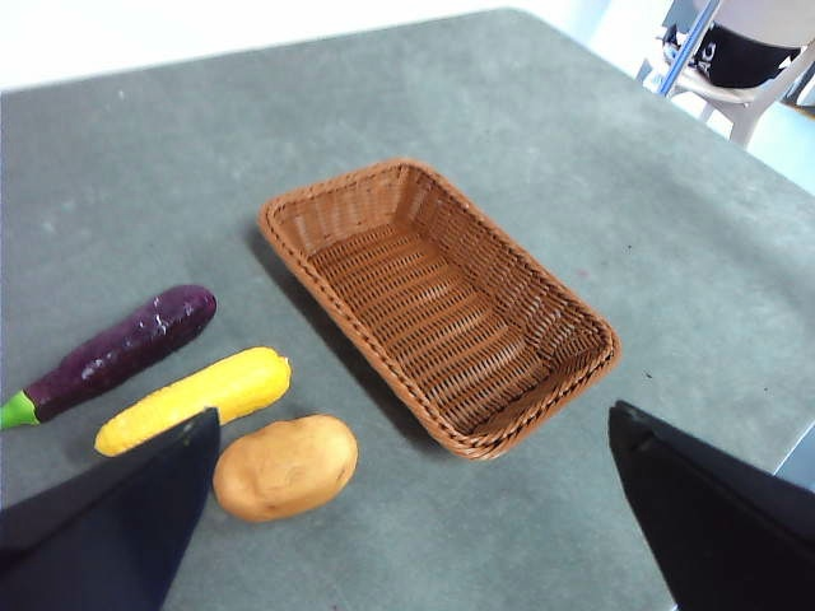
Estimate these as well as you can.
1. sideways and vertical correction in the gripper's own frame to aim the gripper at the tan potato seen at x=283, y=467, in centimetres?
Aligning the claw with the tan potato seen at x=283, y=467 in the gripper's own frame takes 8 cm left and 15 cm down.
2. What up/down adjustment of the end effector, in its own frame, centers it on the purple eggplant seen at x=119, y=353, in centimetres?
For the arm to point straight at the purple eggplant seen at x=119, y=353, its up/down shift in the gripper's own frame is 11 cm down.
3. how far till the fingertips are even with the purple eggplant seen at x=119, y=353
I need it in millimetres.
267 mm or so.
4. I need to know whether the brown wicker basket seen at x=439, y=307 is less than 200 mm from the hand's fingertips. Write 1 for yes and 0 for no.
0
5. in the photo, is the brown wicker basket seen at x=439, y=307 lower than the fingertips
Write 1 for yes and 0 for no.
0.
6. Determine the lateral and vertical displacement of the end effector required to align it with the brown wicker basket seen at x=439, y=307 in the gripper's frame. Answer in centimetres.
Move the gripper 2 cm right and 12 cm down.
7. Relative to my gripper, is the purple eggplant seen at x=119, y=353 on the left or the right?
Left, judging by the image.
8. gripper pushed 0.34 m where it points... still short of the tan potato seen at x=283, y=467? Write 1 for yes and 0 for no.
0
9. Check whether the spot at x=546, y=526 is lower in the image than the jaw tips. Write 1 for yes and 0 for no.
1.
